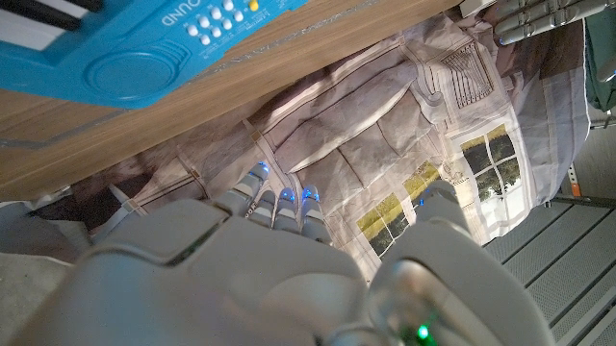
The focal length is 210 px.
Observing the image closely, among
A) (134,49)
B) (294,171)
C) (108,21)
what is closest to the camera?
(108,21)

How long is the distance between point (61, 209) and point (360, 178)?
75.3cm

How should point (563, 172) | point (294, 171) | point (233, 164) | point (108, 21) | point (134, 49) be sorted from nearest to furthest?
point (108, 21) → point (134, 49) → point (233, 164) → point (294, 171) → point (563, 172)

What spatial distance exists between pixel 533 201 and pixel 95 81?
1283 millimetres

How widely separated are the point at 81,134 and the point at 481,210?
1.148 metres

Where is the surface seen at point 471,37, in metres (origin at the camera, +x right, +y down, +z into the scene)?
(0.533, -0.444, 0.715)

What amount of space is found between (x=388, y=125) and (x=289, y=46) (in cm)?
45.6

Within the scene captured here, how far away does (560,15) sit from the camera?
0.271 m

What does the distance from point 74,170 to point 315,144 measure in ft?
1.877

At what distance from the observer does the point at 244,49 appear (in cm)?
32.5

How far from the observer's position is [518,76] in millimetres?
781

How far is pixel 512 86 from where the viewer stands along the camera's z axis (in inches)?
30.86

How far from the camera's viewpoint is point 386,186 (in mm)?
676

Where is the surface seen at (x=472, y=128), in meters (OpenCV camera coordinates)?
(0.573, -0.172, 0.763)

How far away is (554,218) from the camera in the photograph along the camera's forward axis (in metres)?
1.766

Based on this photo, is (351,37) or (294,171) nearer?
(351,37)

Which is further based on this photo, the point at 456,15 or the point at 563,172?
the point at 563,172

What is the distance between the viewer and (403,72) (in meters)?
0.688

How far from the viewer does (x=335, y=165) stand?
668mm

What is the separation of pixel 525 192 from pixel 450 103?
46.8cm

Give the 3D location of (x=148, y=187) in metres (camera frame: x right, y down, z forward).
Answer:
(-0.426, 0.018, 0.559)

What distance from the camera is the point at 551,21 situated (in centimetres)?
27.9

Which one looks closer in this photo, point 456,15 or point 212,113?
point 212,113
